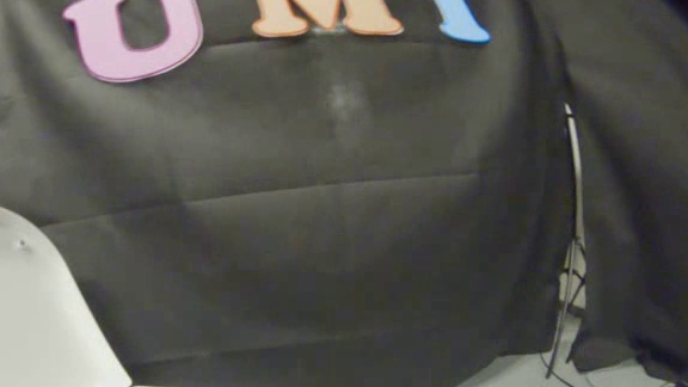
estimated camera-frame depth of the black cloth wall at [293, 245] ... 75.3 centimeters
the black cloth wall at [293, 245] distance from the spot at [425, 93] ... 47.0 centimeters
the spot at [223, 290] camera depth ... 72.0 centimeters
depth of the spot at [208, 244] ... 71.5 centimeters
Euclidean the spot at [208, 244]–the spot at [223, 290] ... 11.2 centimeters
